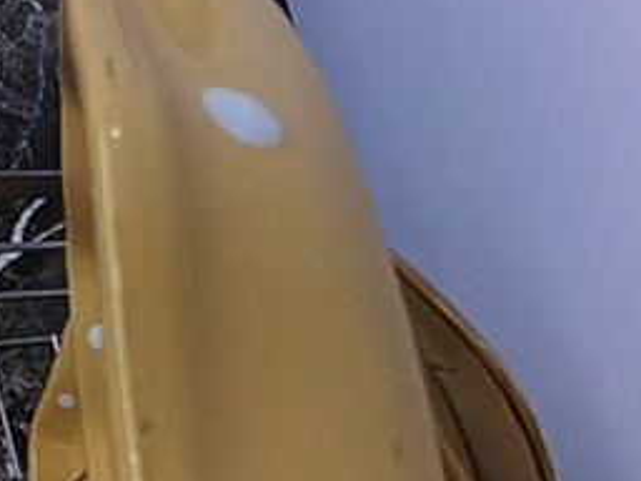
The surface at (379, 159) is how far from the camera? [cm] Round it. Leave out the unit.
53
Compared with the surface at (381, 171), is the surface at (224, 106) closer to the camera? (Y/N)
Y.
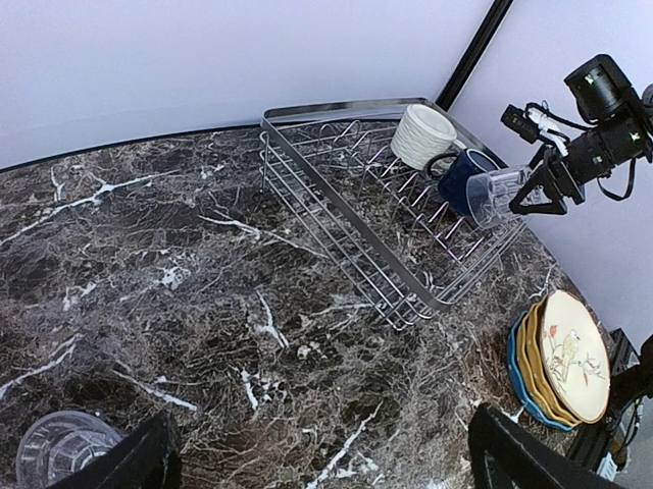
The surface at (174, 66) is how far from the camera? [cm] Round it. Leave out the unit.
43
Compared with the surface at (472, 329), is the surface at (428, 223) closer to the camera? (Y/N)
N.
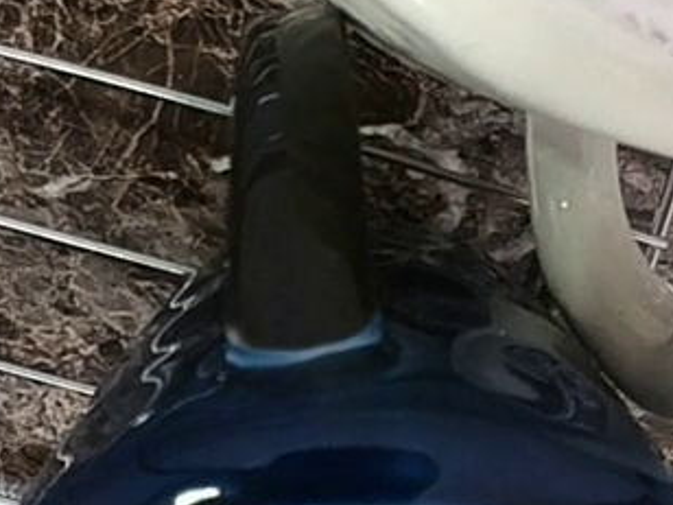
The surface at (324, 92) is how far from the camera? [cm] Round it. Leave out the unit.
9
